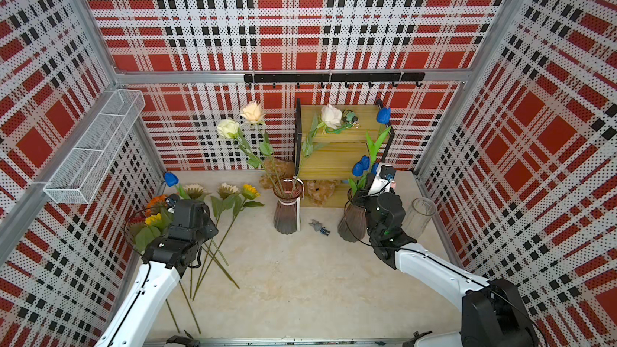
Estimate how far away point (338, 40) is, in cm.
84.7
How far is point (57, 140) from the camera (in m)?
0.697
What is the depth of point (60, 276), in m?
0.705
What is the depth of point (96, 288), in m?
0.840
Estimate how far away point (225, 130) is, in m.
0.809
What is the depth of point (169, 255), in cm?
51.4
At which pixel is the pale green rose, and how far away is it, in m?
(229, 127), 0.802 m
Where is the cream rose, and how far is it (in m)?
(252, 111), 0.778 m
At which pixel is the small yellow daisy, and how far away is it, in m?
(158, 216), 1.013 m
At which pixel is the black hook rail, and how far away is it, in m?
(370, 78), 0.911 m
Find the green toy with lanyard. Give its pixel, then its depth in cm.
(349, 119), 89.4 cm
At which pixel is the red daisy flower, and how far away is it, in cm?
(135, 224), 100.8 cm
